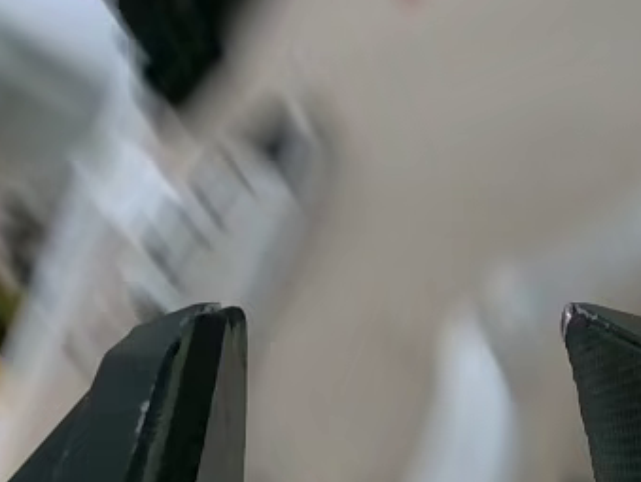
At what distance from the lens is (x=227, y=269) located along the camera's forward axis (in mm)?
417

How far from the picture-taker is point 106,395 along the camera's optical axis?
0.229ft

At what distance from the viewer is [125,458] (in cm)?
6.2

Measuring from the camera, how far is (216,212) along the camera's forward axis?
421 millimetres

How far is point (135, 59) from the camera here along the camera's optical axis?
668 mm

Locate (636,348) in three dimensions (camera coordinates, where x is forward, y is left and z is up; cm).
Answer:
(7.9, -3.4, -1.2)

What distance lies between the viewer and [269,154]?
43.5 cm

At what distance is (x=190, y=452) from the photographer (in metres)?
0.06

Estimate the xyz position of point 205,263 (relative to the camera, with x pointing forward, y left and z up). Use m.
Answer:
(0.416, 0.065, -0.013)

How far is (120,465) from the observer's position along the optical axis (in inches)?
2.41

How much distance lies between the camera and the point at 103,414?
6.7cm
